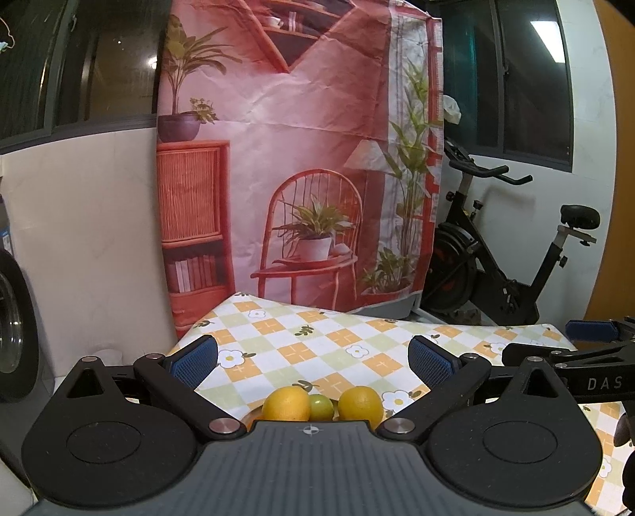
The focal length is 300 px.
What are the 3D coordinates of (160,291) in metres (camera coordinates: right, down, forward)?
(-0.612, 0.089, 1.093)

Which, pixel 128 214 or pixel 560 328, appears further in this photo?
pixel 560 328

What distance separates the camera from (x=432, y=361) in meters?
0.11

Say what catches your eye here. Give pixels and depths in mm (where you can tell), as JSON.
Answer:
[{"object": "small green fruit", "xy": [320, 406]}, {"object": "pink printed backdrop", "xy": [294, 159], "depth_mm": 918}, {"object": "checked tablecloth", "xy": [318, 341], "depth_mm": 566}, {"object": "exercise bike", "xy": [478, 242], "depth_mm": 1306}]

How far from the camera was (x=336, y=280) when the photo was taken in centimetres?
117.3

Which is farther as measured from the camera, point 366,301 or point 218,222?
point 366,301

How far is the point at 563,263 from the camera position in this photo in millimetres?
926

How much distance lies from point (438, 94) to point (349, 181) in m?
0.71

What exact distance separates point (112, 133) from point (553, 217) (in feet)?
6.50

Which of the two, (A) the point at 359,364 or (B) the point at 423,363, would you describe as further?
(A) the point at 359,364

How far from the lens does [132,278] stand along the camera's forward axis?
3.339 ft

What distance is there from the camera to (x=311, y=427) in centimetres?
6.1

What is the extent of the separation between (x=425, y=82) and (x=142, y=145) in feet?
4.03

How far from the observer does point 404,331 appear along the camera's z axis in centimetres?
61.2

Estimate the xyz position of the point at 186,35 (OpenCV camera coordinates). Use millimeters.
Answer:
(-361, -677, 604)

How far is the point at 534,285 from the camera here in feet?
3.44

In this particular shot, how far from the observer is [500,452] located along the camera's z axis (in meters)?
0.04

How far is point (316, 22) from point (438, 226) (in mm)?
1160
